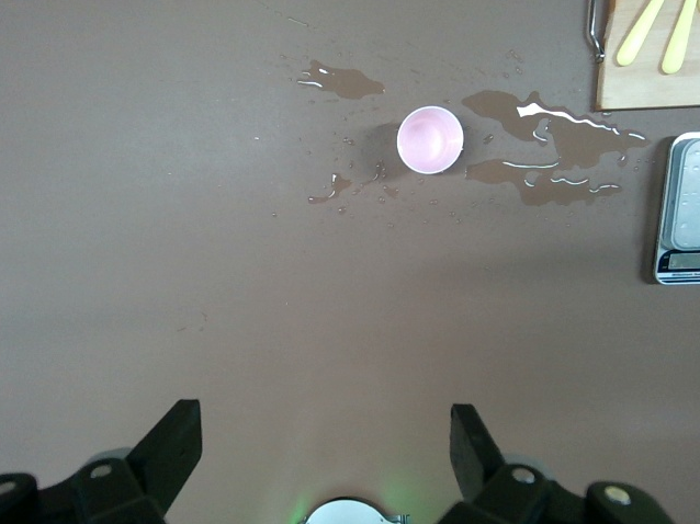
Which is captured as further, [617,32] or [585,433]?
[585,433]

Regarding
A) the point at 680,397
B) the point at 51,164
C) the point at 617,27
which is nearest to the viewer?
the point at 617,27

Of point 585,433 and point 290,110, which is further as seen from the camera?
point 585,433

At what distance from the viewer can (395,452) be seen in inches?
27.17

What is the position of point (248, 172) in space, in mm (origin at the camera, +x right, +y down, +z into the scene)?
(-142, -125, 595)

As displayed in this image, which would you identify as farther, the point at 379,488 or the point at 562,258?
the point at 379,488

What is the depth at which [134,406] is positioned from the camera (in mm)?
691

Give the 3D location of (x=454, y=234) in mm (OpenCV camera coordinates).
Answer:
(149, -40, 604)

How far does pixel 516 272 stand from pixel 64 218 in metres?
0.66

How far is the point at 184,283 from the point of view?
0.64 m

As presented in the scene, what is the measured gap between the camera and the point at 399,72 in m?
0.56

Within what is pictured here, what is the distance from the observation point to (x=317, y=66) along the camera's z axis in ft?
1.83

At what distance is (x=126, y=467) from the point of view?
0.11 meters

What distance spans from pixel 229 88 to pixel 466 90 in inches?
12.40

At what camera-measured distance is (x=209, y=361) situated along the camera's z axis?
66.6 cm

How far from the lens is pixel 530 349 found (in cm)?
63.9

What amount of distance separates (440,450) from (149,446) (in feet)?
2.15

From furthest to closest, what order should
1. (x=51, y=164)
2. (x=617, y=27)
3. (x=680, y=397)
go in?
(x=680, y=397) > (x=51, y=164) > (x=617, y=27)

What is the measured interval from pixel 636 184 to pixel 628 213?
0.04 m

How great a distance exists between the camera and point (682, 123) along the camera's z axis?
0.56 meters

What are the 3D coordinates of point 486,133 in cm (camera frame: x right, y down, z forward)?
(18.4, -17.3, 57.0)

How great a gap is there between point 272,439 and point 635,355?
1.914 ft

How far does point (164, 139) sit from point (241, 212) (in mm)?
144
